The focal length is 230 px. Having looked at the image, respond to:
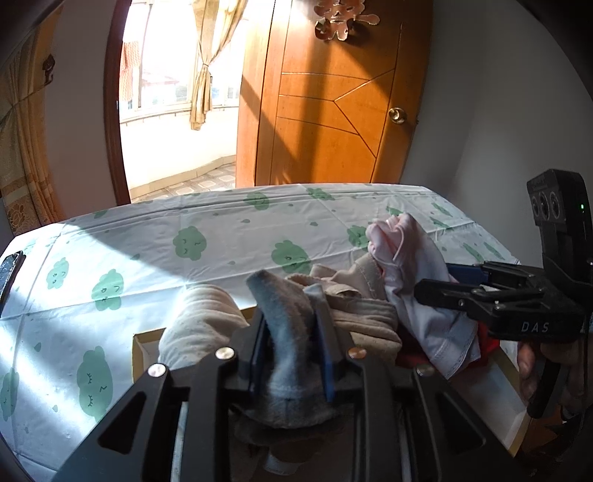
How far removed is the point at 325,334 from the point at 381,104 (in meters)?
0.911

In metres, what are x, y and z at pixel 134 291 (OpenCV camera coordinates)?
(-0.162, 0.037, 0.193)

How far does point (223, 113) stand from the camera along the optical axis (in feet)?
7.101

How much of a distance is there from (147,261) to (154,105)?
2.307 metres

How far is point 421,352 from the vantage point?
0.449ft

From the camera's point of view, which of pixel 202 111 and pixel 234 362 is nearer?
pixel 234 362

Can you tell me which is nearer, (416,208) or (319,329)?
(319,329)

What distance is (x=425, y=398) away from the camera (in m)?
0.053

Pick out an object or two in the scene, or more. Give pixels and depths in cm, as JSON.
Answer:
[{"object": "open drawer box", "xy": [143, 345], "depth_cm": 14.4}, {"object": "wooden door", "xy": [334, 104], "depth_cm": 79.3}]

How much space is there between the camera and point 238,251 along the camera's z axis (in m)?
0.271

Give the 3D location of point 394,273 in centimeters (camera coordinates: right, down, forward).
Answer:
(7.6, 1.3, 15.4)

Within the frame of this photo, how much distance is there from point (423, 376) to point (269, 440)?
0.067m

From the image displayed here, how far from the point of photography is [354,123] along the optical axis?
78.6cm

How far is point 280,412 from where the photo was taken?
7.0 cm

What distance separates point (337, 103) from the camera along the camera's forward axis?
78.1cm

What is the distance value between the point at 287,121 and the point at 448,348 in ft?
3.673

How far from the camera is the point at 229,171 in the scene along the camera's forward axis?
2624 mm
